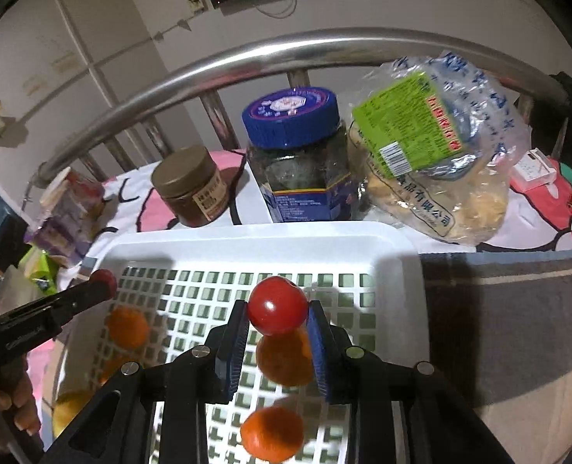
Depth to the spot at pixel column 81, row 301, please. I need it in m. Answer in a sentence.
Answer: From the look of it, the spot at pixel column 81, row 301 is 0.128 m from the camera.
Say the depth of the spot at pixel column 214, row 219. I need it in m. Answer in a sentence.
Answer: From where the picture was taken, the spot at pixel column 214, row 219 is about 0.265 m away.
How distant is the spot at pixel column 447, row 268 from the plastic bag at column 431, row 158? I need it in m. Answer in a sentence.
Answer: The distance separating the plastic bag at column 431, row 158 and the spot at pixel column 447, row 268 is roughly 0.091 m.
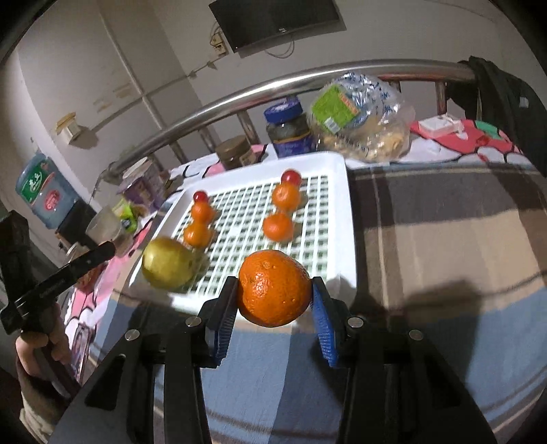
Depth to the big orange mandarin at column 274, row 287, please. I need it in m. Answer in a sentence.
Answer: From the look of it, the big orange mandarin at column 274, row 287 is 0.106 m from the camera.
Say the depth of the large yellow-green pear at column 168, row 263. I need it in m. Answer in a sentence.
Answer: From where the picture was taken, the large yellow-green pear at column 168, row 263 is about 0.224 m away.
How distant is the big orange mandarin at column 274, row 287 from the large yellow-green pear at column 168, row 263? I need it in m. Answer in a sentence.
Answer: The distance separating the large yellow-green pear at column 168, row 263 and the big orange mandarin at column 274, row 287 is roughly 0.171 m.
